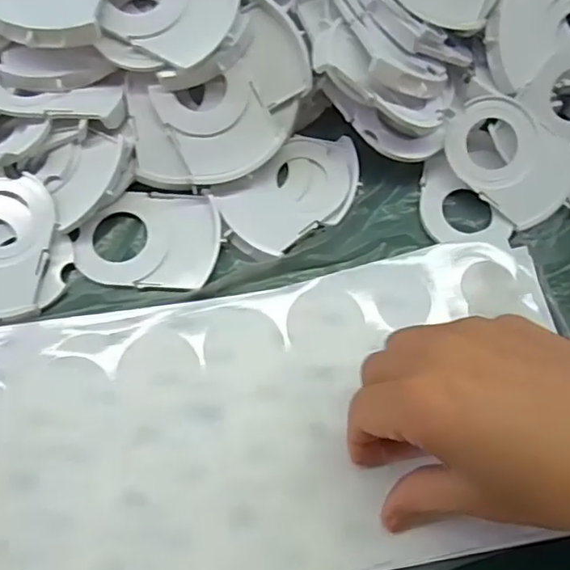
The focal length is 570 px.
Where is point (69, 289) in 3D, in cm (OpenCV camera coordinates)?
(-11.1, 0.2, 29.8)

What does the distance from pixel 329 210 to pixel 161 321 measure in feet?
0.355

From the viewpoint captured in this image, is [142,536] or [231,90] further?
[231,90]

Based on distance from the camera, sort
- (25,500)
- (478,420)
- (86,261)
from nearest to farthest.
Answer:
(478,420) → (25,500) → (86,261)

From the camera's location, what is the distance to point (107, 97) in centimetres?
30.1

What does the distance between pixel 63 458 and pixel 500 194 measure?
26.1 cm

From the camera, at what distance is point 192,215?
0.312 meters

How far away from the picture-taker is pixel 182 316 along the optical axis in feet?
0.952

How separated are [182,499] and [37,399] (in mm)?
82

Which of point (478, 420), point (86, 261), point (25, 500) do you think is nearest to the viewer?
point (478, 420)

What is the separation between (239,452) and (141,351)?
0.069m

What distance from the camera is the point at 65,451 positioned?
0.265 meters

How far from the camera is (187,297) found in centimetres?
29.7

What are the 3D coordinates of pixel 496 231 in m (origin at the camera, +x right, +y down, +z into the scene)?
(0.119, -0.030, 0.315)

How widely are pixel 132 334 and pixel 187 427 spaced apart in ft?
0.178

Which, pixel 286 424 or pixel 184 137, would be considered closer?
pixel 286 424

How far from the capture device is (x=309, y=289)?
298 mm

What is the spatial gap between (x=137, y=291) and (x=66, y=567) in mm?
127

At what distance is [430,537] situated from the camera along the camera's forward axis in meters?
0.259

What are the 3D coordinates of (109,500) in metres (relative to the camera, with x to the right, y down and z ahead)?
(-0.078, 0.096, 0.261)

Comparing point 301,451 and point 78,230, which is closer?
point 301,451

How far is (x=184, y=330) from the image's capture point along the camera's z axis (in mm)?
288

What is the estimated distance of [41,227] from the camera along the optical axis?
0.298 m
